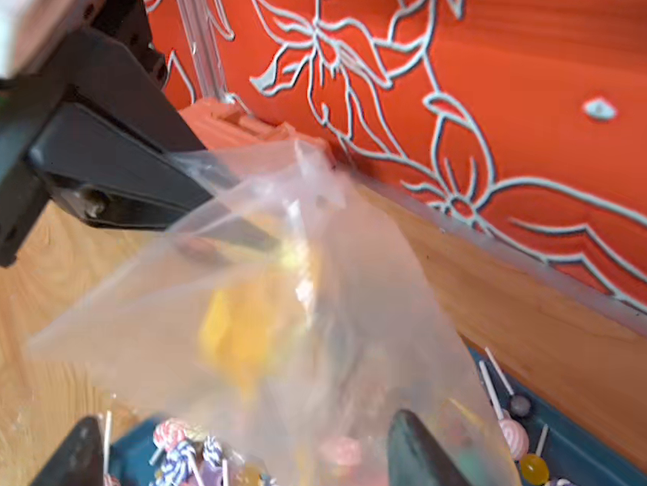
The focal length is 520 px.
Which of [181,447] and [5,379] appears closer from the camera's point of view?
[181,447]

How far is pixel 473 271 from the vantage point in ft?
1.595

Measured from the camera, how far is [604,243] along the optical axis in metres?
0.459

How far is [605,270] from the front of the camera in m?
0.470

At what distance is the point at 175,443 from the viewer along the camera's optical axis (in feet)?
1.256

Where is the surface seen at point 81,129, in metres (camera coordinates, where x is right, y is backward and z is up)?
(-0.079, -0.155, 0.034)

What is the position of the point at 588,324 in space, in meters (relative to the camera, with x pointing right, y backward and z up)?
(0.191, -0.433, -0.050)

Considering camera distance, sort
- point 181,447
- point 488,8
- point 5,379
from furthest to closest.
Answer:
point 5,379 > point 488,8 > point 181,447

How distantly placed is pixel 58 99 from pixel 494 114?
1.334ft

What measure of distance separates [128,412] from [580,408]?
321mm

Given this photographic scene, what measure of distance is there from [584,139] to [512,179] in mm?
75

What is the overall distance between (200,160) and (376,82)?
0.435 metres

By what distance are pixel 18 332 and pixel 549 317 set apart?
1.581 ft

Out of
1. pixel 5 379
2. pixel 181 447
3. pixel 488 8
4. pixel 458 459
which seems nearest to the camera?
pixel 458 459

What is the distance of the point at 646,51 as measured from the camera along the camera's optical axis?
37.2cm

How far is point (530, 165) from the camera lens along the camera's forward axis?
476 millimetres

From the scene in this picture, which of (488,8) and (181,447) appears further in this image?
(488,8)

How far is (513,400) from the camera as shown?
1.240 ft

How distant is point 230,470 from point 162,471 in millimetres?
66

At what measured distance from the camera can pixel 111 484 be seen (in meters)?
0.356

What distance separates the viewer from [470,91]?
1.583ft

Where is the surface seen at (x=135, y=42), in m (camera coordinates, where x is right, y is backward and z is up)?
(-0.079, -0.198, 0.078)
